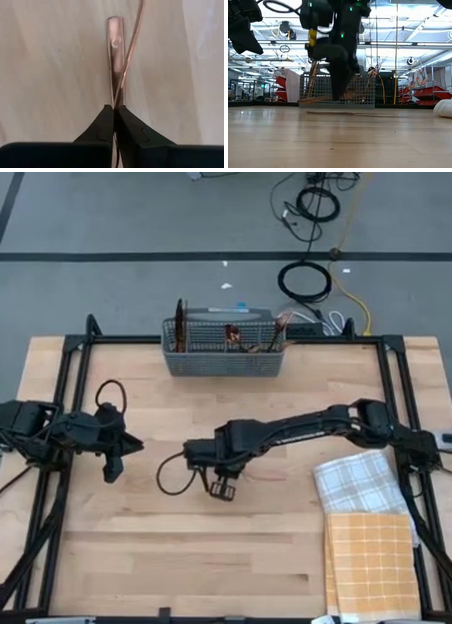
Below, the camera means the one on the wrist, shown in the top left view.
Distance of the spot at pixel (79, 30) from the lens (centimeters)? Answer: approximately 12.6 centimeters
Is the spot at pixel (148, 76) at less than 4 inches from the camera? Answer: no
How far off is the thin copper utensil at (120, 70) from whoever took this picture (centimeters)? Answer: approximately 13.2 centimeters
